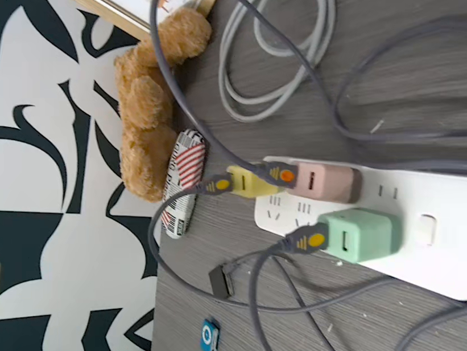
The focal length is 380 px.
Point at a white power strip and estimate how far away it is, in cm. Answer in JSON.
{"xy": [453, 211], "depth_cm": 24.5}
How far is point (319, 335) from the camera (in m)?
0.36
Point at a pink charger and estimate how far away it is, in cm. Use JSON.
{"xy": [328, 183], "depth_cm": 28.6}
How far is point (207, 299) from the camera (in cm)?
54.6
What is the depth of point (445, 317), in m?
0.27
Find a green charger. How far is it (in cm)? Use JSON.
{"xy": [362, 237], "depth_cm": 24.9}
